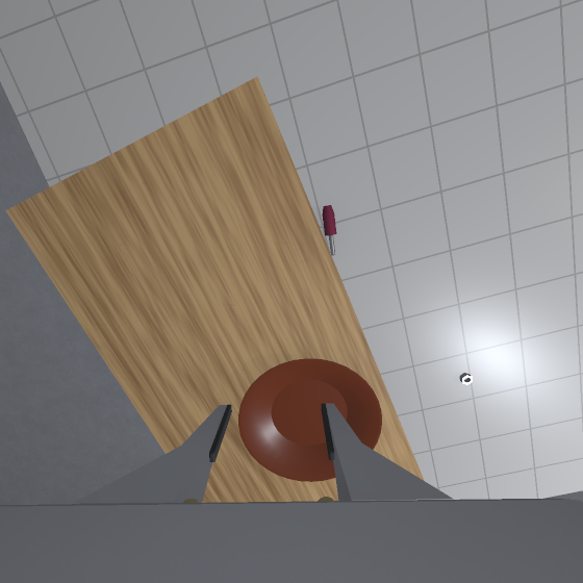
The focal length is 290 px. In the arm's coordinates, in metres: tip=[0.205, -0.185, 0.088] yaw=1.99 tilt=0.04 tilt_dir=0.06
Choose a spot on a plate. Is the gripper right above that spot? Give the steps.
Plate: at (296, 419)
Where the gripper would land: (286, 317)
Error right in the picture ~ 0.007 m
Error up in the picture ~ -0.109 m
Picture right, in the arm's axes = (cos(yaw), sin(yaw)) = (cos(1.99), sin(1.99)) = (-0.407, 0.913)
Picture up, in the arm's axes = (-sin(yaw), cos(yaw)) = (-0.913, -0.407)
Move = error right * picture right + error up * picture up = 0.007 * (-0.407, 0.913) + (-0.109) * (-0.913, -0.407) = (0.097, 0.051) m
New position = tip + move = (0.205, -0.185) + (0.097, 0.051) = (0.302, -0.134) m
Length of the move = sqrt(0.097**2 + 0.051**2) = 0.110 m
Lined up (within 0.02 m)? 0.110 >= 0.02, so no
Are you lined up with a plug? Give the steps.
Plug: at (329, 226)
Where the gripper would land: (286, 317)
Error right in the picture ~ 0.039 m
Error up in the picture ~ 0.085 m
Picture right, in the arm's axes = (cos(yaw), sin(yaw)) = (cos(1.99), sin(1.99)) = (-0.407, 0.913)
Picture up, in the arm's axes = (-sin(yaw), cos(yaw)) = (-0.913, -0.407)
Move = error right * picture right + error up * picture up = 0.039 * (-0.407, 0.913) + 0.085 * (-0.913, -0.407) = (-0.093, 0.001) m
New position = tip + move = (0.205, -0.185) + (-0.093, 0.001) = (0.112, -0.184) m
Length of the move = sqrt((-0.093)**2 + 0.001**2) = 0.093 m
Lined up (within 0.02 m)? 0.093 >= 0.02, so no
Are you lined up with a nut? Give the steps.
Nut: at (467, 380)
Where the gripper would land: (286, 317)
Error right in the picture ~ 0.179 m
Error up in the picture ~ -0.068 m
Picture right, in the arm's axes = (cos(yaw), sin(yaw)) = (cos(1.99), sin(1.99)) = (-0.407, 0.913)
Picture up, in the arm's axes = (-sin(yaw), cos(yaw)) = (-0.913, -0.407)
Move = error right * picture right + error up * picture up = 0.179 * (-0.407, 0.913) + (-0.068) * (-0.913, -0.407) = (-0.011, 0.191) m
New position = tip + move = (0.205, -0.185) + (-0.011, 0.191) = (0.194, 0.006) m
Length of the move = sqrt((-0.011)**2 + 0.191**2) = 0.191 m
Lined up (within 0.02 m)? 0.191 >= 0.02, so no
